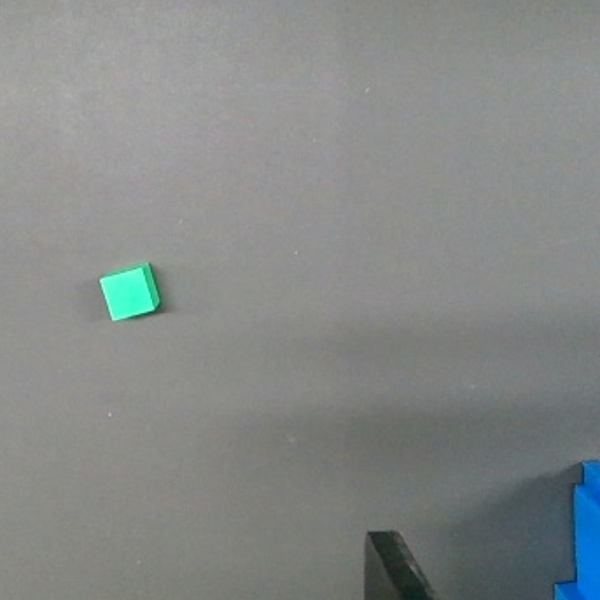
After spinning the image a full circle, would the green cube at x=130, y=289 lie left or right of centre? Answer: left
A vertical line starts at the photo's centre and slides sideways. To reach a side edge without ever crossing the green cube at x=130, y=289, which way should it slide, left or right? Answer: right
